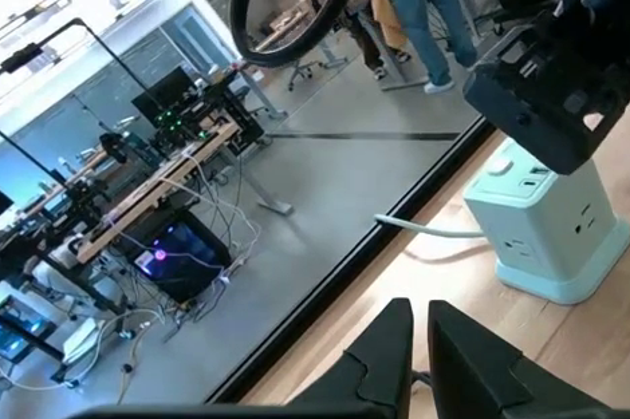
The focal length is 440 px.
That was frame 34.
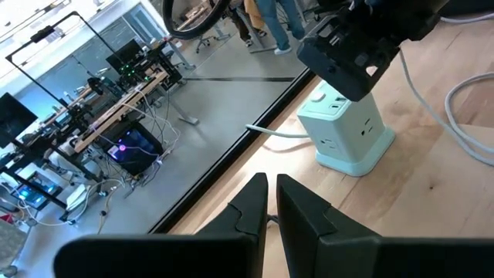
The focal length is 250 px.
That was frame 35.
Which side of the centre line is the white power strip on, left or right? right
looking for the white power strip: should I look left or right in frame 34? right
